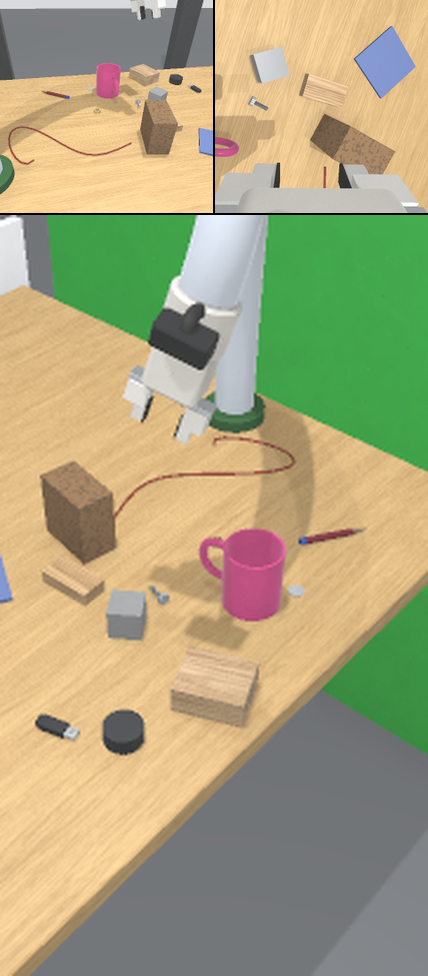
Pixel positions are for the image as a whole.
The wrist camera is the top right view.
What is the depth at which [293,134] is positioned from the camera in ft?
1.273

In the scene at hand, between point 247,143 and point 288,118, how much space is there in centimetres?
7.2

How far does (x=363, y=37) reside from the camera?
1.333 ft

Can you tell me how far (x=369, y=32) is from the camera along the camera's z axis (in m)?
0.409

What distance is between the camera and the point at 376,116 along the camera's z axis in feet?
1.446

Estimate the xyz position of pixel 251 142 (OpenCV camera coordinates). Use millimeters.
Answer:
(-103, 53, 364)

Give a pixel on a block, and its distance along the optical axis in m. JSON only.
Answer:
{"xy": [269, 65], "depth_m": 0.318}

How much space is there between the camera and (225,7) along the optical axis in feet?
1.054

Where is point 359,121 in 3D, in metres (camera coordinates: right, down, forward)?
(0.063, 0.024, 0.429)

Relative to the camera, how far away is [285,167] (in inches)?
15.41

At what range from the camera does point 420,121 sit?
0.479 meters

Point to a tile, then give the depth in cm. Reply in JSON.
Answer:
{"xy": [385, 62], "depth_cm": 42.3}

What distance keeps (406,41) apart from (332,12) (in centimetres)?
14.3

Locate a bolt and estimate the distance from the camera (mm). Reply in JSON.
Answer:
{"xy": [257, 103], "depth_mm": 349}

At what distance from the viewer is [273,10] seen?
13.62 inches

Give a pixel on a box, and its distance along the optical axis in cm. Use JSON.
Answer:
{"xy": [351, 146], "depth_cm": 32.8}
